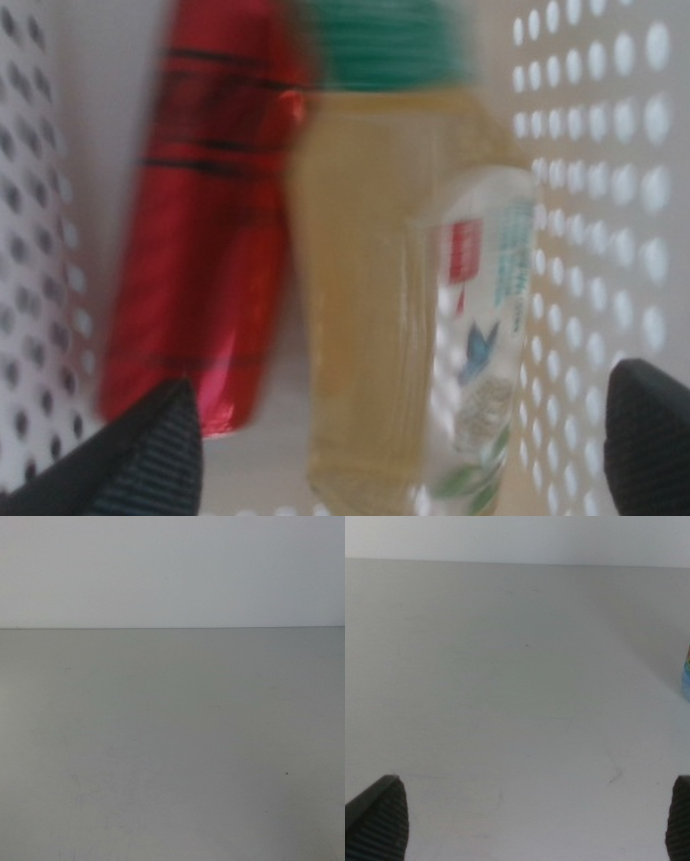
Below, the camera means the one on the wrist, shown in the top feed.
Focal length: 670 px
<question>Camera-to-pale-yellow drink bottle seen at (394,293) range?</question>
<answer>16.7 cm</answer>
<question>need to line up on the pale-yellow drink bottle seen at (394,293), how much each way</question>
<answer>left by 0.2 cm / up by 0.2 cm</answer>
